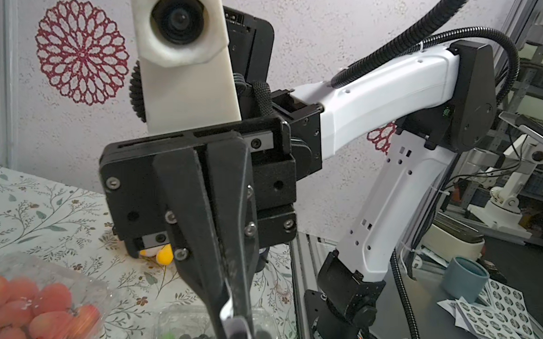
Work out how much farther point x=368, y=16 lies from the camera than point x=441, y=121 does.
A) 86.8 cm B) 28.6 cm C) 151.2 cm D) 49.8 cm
B) 28.6 cm
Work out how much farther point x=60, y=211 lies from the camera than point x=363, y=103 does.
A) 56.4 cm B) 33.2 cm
B) 33.2 cm
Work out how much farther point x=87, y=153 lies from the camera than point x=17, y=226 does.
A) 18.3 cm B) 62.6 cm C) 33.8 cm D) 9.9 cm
A) 18.3 cm
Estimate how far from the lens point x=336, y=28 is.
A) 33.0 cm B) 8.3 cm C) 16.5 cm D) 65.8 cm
D) 65.8 cm
